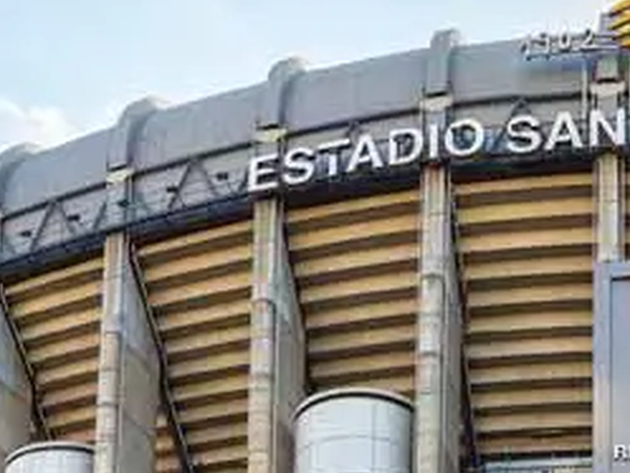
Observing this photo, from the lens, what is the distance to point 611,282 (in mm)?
61967

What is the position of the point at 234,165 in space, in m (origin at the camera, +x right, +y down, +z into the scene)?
(-2.07, -1.84, 68.40)

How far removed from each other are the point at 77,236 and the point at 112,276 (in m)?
2.00

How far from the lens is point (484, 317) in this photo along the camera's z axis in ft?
217

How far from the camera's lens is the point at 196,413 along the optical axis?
71.2m

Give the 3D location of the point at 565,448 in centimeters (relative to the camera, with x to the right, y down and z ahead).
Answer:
(645, 552, 6709)

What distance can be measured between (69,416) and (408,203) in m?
13.3

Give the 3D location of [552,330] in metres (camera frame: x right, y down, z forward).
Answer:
(5.98, 2.36, 65.54)

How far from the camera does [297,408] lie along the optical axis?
2608 inches

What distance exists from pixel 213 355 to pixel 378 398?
8.57 meters

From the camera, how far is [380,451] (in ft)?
204

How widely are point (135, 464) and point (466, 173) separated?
11.4m

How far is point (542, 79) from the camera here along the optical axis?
65798 mm

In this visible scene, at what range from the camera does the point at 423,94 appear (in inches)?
2610

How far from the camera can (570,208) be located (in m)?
64.4

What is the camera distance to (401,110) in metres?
66.8

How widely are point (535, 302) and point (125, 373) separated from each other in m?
10.6

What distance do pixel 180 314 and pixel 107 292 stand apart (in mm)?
2373
